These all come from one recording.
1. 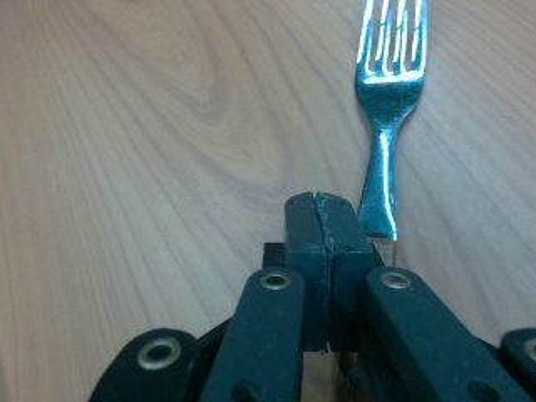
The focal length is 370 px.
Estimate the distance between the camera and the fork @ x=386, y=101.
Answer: 12.8 cm
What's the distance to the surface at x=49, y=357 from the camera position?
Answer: 12.5 cm
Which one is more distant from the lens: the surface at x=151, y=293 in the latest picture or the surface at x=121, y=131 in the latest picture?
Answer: the surface at x=121, y=131 in the latest picture
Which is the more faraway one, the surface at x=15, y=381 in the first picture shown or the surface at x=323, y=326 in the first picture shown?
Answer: the surface at x=15, y=381 in the first picture shown
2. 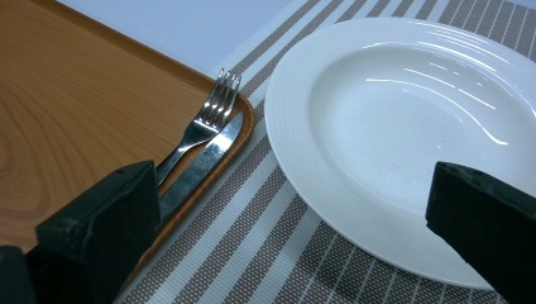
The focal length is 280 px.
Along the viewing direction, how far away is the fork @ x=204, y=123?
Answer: 21.0 cm
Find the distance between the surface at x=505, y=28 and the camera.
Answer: 28.6 cm
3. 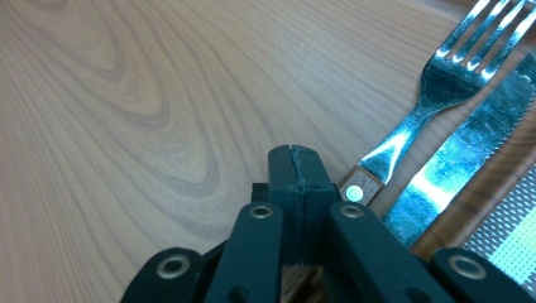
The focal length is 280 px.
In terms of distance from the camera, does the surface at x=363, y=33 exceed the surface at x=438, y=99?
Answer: yep
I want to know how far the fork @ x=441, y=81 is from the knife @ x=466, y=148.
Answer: 3.2 cm
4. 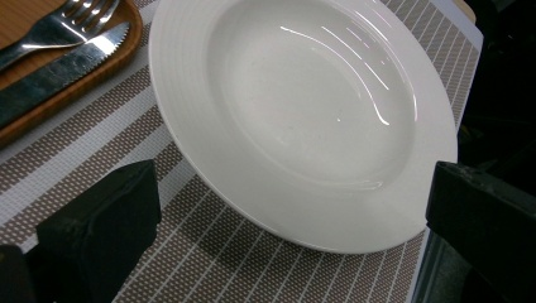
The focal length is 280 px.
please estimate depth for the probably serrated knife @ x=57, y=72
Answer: 13.8 cm
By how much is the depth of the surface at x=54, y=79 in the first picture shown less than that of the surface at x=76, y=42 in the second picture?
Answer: 9.3 cm
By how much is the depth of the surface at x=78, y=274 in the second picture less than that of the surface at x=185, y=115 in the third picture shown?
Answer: 8.5 cm
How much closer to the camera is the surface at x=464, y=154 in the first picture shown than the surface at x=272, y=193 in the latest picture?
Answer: 2.1 cm
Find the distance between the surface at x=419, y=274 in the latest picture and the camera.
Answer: 18.5 cm
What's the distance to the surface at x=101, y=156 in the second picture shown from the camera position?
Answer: 19.6 cm
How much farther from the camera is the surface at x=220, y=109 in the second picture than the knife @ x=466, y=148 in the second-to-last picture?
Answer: 11.0 cm
